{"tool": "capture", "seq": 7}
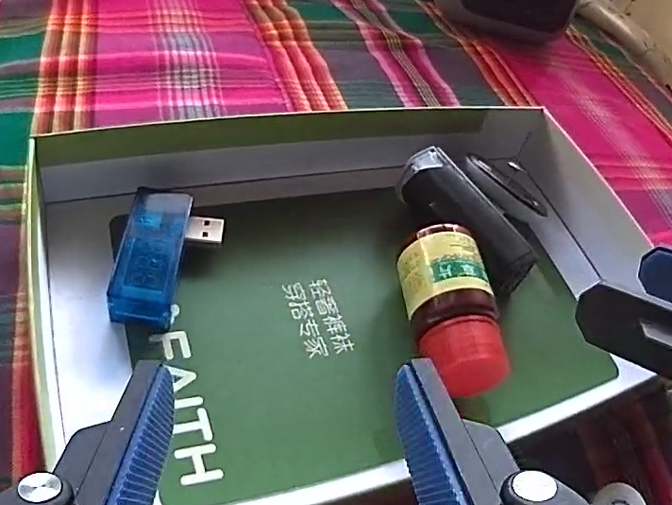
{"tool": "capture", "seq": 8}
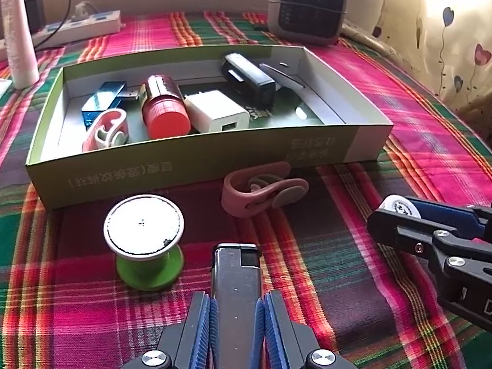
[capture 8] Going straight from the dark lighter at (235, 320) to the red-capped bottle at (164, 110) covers 0.132 m.
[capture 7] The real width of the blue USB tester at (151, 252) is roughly 0.023 m.
